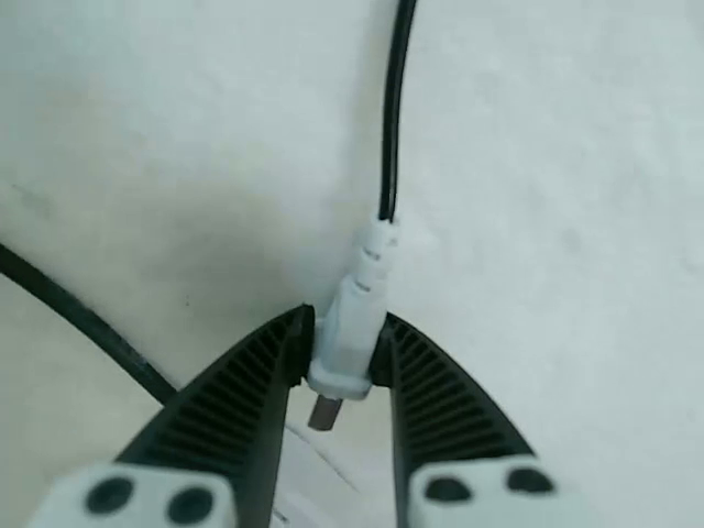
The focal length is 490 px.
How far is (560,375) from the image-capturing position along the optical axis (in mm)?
137

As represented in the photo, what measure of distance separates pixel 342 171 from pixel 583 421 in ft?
0.335

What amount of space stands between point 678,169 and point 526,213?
34 millimetres

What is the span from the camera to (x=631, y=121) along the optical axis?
0.106 m

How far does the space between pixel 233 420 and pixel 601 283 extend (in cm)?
9.2

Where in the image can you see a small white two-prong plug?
(355,296)

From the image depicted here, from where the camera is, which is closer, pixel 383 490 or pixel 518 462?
pixel 518 462

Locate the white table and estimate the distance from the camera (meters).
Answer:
[571, 165], 0.110 meters

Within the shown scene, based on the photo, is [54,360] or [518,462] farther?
[54,360]

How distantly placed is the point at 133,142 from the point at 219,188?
2.0 cm

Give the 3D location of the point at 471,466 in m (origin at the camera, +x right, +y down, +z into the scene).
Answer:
(0.017, 0.032, 0.078)

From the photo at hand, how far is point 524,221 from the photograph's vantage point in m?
0.116

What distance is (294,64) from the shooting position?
100 mm

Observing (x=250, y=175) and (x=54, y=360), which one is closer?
(x=250, y=175)

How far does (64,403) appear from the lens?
0.143m

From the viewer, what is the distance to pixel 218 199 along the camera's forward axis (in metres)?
0.114

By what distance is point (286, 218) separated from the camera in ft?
0.379

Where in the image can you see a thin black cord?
(395, 111)

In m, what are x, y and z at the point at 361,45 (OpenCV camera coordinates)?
(0.000, -0.043, 0.098)

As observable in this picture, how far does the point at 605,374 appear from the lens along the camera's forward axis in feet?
0.449
